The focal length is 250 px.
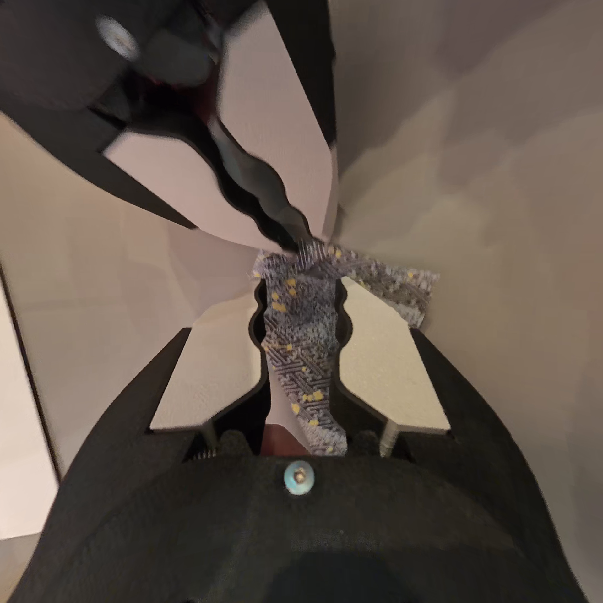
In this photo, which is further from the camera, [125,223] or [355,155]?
[125,223]

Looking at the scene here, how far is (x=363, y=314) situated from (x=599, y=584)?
21.0 centimetres

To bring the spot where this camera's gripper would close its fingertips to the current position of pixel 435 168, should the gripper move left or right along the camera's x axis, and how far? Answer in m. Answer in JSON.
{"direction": "right", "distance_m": 0.076}

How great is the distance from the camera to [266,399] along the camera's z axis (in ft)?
0.250

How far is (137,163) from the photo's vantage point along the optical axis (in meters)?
0.088

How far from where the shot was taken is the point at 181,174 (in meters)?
0.093

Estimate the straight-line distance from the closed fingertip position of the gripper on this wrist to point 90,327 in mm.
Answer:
158

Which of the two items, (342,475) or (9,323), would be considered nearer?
(342,475)

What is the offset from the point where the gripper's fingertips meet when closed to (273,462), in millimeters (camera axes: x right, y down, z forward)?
(-6, 43, -91)

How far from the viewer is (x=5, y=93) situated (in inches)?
2.66

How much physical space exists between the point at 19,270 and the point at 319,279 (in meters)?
0.221

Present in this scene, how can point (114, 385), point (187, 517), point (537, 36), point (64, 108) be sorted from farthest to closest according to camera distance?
point (114, 385), point (537, 36), point (64, 108), point (187, 517)

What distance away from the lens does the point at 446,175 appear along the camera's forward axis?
0.144m

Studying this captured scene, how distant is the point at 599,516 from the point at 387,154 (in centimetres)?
23.3

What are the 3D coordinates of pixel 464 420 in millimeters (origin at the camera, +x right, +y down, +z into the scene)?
(40, 29, 62)

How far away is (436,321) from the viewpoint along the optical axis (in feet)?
0.485

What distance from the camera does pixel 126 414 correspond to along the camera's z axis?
0.064 meters

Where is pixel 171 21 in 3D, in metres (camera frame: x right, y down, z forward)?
(-0.032, -0.068, 0.062)

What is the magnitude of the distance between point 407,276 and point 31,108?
0.533 ft

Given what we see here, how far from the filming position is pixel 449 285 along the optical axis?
146 millimetres

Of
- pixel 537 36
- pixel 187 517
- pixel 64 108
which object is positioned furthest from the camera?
pixel 537 36

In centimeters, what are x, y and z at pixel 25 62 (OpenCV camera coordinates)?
(-6.7, -5.8, 6.1)

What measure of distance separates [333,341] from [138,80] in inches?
5.54

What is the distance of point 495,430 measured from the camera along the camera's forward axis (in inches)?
2.39

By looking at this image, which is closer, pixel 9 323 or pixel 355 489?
pixel 355 489

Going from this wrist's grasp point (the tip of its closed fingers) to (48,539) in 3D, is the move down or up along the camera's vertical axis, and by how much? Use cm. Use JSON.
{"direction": "down", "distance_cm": 5.3}

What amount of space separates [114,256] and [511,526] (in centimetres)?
22.4
